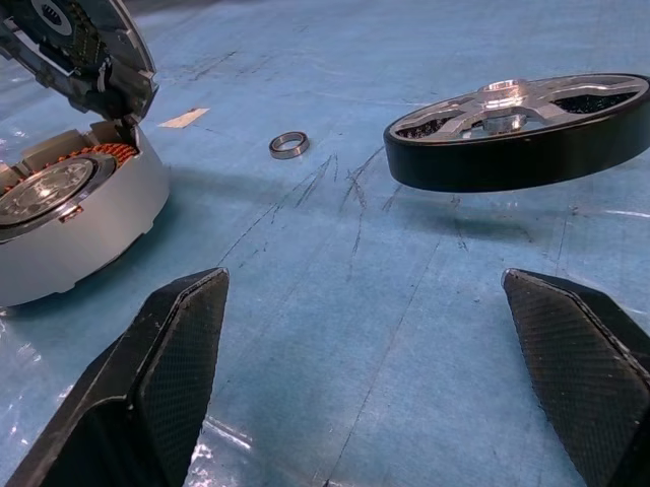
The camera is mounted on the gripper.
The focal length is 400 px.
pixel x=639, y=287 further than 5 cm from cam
Yes
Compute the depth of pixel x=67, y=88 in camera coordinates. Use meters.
0.176 m
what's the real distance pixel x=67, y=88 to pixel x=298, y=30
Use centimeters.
24.2 cm
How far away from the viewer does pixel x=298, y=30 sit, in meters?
0.360 m
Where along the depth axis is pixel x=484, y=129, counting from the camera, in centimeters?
13.5 cm
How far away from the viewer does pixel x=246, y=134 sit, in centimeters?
23.2 cm
